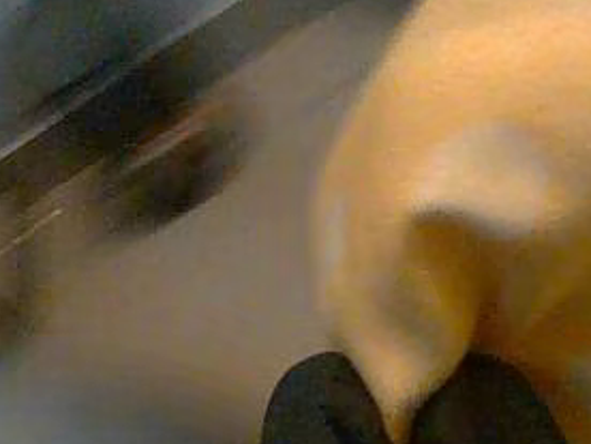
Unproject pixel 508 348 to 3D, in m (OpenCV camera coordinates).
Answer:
(0.021, 0.013, 0.084)

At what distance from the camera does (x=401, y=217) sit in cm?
7.6

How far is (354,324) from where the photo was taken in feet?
0.266

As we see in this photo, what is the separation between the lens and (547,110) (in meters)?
0.071

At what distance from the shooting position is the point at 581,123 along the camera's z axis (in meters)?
0.070

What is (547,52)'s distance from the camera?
0.240ft

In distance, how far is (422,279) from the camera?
2.99 inches

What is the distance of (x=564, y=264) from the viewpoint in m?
0.076

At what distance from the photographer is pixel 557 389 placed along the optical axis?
88mm

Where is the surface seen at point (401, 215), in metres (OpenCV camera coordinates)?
(0.009, 0.000, 0.076)

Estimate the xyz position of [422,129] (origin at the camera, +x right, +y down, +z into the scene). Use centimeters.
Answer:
(1.1, -0.8, 7.7)

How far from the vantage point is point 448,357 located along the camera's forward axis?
7.6cm
